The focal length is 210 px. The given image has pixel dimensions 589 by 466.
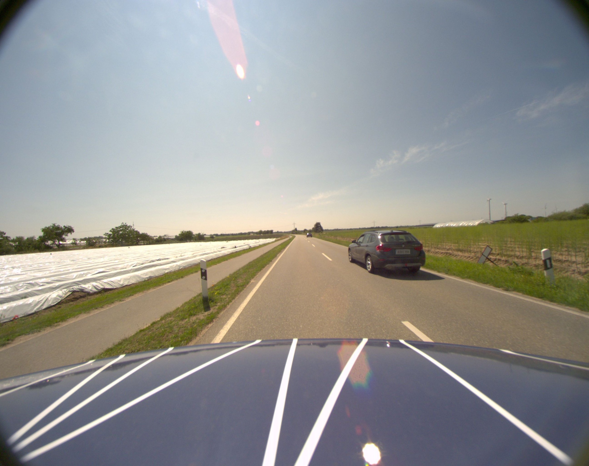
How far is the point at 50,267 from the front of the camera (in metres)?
18.7

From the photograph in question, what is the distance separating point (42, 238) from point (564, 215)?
15665 cm

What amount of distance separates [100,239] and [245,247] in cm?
6605

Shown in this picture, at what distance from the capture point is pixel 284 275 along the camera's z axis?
835cm

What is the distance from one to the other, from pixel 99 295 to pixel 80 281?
2564 mm

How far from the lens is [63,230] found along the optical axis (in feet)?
188

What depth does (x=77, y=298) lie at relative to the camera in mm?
7876

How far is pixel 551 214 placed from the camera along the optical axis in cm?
7224

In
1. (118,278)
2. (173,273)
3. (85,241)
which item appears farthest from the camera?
(85,241)

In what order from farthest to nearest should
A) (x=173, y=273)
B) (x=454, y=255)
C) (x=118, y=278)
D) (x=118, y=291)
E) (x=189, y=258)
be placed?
(x=189, y=258)
(x=173, y=273)
(x=118, y=278)
(x=118, y=291)
(x=454, y=255)

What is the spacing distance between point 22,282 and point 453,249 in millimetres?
19327

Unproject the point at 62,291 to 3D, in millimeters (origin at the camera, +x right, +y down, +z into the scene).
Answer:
(-10088, 2441, 8953)

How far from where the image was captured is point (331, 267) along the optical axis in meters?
9.77

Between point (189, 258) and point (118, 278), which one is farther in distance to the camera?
point (189, 258)

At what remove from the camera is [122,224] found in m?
76.3

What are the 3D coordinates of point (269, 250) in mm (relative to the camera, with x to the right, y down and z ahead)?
(-2985, 1780, 23690)

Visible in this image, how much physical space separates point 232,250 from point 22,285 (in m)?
16.2

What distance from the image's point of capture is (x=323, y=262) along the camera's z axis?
11.5 meters

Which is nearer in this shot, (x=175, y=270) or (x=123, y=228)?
(x=175, y=270)

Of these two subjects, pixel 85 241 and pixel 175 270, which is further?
pixel 85 241

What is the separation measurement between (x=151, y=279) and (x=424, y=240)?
519 inches

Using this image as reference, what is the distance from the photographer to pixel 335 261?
1167 cm

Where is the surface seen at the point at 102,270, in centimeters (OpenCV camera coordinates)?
(-1269, 230, 1362)
